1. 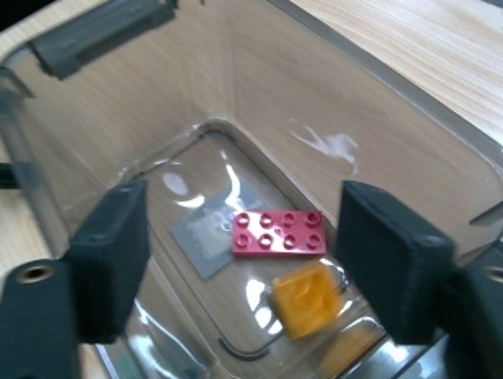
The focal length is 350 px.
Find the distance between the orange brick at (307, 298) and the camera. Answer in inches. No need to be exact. 9
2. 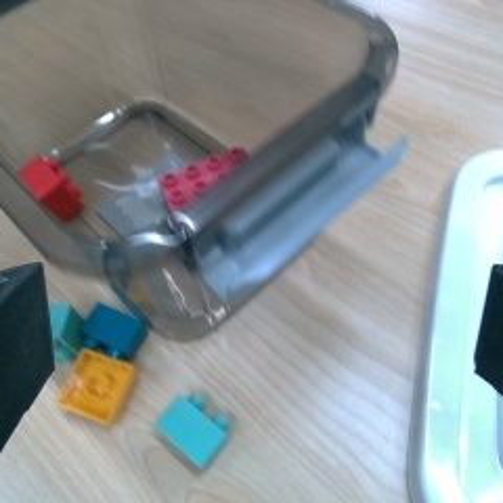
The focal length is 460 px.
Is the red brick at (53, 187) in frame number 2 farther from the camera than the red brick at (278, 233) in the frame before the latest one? yes
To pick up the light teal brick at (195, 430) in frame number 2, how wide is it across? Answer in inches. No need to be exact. 1
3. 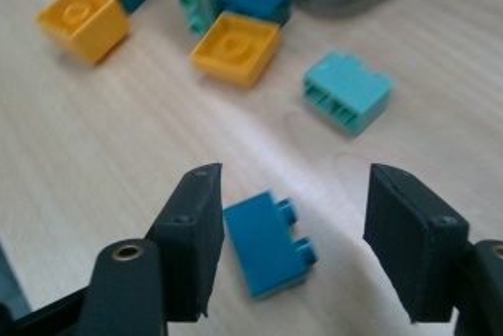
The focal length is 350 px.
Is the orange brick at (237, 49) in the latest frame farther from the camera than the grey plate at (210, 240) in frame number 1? no
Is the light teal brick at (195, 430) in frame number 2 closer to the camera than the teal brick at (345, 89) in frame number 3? no
